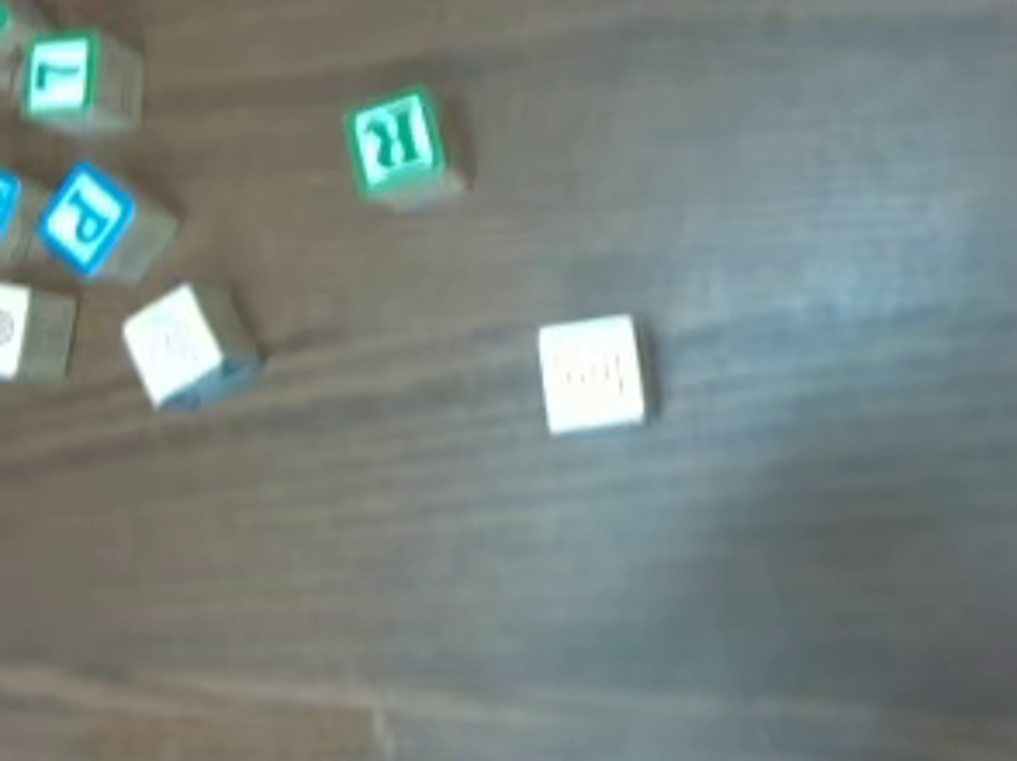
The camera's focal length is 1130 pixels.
> If a divider is placed between the pale patterned cube at pixel (x=191, y=344) and the white cube at pixel (x=589, y=351), on which side of it in the image does the pale patterned cube at pixel (x=191, y=344) end up, left or right?
left
> Suppose the lens faces north horizontally: is the pale patterned cube at pixel (x=191, y=344) more to the west or east of the image centre?
west
